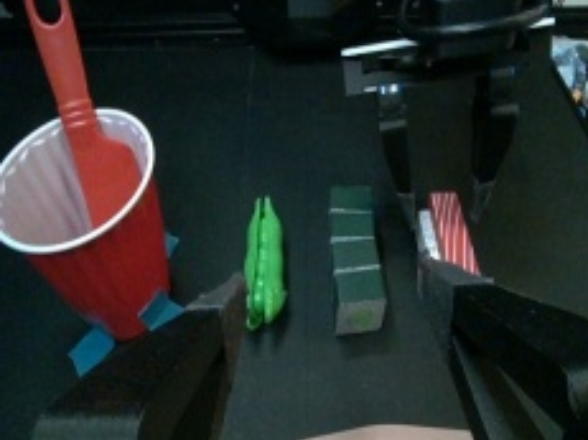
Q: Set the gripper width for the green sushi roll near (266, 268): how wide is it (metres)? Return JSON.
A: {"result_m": 0.036}
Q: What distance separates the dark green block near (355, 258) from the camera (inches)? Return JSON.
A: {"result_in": 13.3}
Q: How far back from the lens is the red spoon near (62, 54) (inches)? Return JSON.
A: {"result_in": 11.1}
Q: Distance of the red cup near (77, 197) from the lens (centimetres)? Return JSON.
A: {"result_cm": 32.2}
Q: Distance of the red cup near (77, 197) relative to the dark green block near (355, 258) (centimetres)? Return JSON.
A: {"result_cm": 23.0}
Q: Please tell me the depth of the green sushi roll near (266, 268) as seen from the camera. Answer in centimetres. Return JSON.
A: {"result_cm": 34.6}
